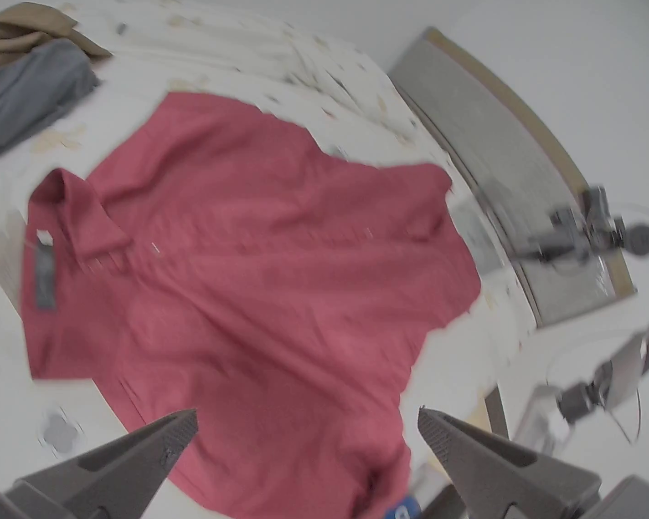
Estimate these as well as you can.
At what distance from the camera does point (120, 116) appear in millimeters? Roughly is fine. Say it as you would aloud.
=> Two hundred forty-five millimetres
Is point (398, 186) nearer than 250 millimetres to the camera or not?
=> No
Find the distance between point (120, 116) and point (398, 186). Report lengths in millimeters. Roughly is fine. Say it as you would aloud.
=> Four hundred fifty-five millimetres
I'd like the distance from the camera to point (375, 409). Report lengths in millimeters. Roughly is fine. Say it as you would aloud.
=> Two hundred nine millimetres
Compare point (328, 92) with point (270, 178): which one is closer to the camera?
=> Point (270, 178)
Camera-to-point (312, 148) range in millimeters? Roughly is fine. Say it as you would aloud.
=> Three hundred fifty-six millimetres
